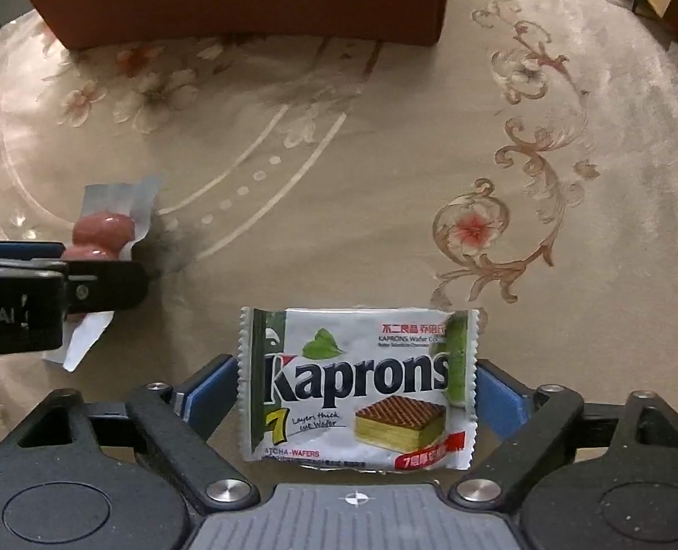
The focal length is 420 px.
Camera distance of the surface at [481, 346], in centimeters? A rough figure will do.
15
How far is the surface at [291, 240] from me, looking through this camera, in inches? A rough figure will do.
7
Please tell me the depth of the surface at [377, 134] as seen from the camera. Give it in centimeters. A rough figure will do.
19
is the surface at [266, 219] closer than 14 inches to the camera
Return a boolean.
true
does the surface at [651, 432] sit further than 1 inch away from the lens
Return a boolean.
true
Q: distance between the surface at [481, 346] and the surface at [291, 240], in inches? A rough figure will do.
3
